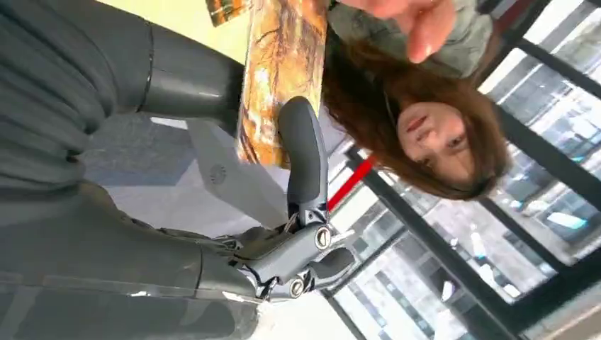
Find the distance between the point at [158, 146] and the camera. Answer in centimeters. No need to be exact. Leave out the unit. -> 184
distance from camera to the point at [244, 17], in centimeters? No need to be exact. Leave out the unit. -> 58
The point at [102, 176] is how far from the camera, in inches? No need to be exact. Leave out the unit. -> 68
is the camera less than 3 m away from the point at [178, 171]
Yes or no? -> Yes
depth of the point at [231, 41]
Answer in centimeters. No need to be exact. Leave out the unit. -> 60
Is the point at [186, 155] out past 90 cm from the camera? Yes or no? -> Yes
